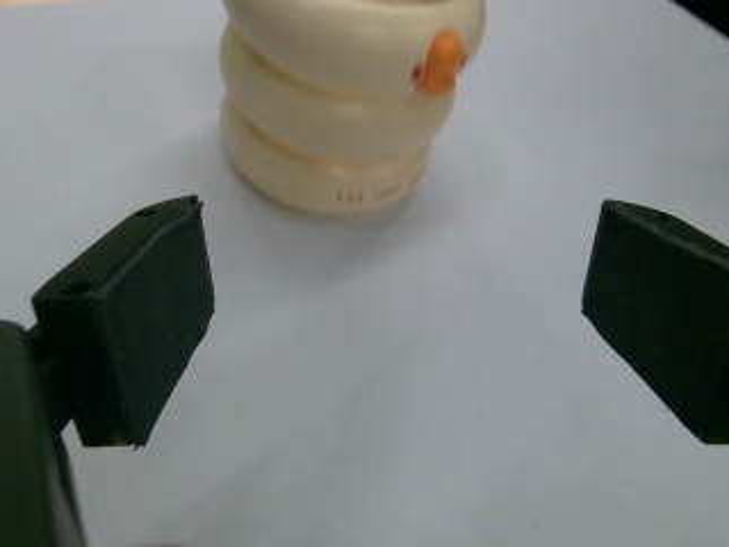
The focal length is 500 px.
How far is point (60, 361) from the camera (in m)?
0.069
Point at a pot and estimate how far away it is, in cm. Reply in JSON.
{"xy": [345, 103], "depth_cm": 17.5}
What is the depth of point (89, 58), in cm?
25.8
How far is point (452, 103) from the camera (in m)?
0.210
